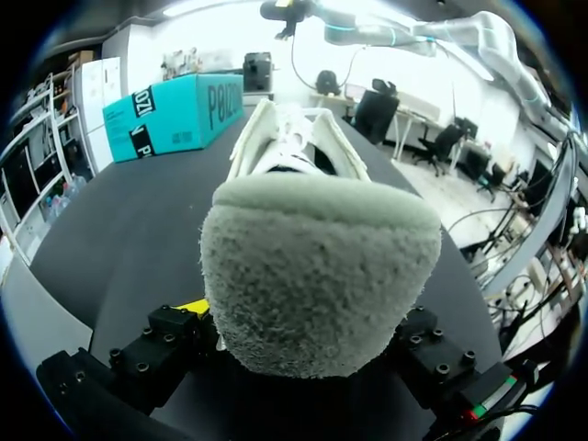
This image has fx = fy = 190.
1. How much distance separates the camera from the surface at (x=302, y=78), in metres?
2.330
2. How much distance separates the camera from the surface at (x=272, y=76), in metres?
2.107
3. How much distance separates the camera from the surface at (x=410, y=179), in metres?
2.111
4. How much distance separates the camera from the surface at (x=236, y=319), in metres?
0.055
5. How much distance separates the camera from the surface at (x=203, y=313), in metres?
0.080
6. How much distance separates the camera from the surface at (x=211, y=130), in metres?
0.360
